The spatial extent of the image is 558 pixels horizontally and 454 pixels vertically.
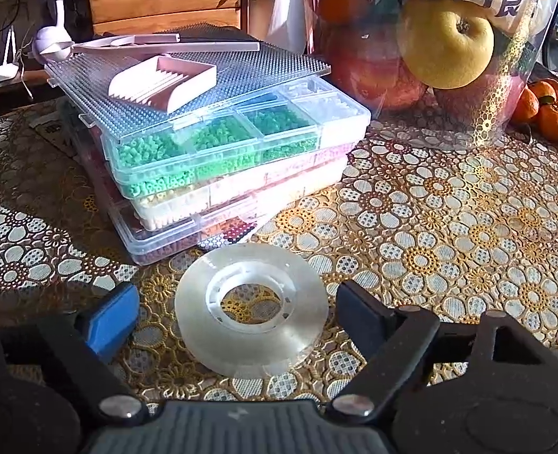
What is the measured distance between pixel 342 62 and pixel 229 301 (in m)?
0.198

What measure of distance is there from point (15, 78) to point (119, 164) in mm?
1384

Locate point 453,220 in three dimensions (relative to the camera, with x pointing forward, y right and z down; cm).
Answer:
(21.5, 10.2, -0.2)

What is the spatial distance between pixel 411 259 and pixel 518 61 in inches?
7.58

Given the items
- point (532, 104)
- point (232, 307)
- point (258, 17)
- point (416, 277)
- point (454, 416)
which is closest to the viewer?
point (454, 416)

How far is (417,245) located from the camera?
19.9cm

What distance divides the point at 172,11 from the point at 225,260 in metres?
1.252

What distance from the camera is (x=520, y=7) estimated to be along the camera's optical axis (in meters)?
0.198

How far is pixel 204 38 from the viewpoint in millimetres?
257

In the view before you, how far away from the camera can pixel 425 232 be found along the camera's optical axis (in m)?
0.207

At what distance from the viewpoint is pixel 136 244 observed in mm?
164

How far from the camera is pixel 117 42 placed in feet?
0.727

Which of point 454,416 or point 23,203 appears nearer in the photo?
point 454,416

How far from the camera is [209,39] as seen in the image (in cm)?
25.6

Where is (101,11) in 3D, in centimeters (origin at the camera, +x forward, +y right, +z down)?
(104.8, -56.0, -68.7)

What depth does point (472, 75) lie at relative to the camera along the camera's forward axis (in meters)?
0.234

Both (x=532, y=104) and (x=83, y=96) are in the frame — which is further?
(x=532, y=104)

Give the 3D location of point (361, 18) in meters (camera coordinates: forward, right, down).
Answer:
(0.242, 0.060, -0.140)

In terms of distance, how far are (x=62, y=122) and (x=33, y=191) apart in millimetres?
66

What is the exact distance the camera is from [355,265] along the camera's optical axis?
188 millimetres

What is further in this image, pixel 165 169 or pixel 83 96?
pixel 83 96

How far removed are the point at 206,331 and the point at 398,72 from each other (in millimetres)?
210

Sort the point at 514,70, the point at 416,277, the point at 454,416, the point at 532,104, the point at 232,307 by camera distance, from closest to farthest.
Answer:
the point at 454,416, the point at 232,307, the point at 416,277, the point at 514,70, the point at 532,104
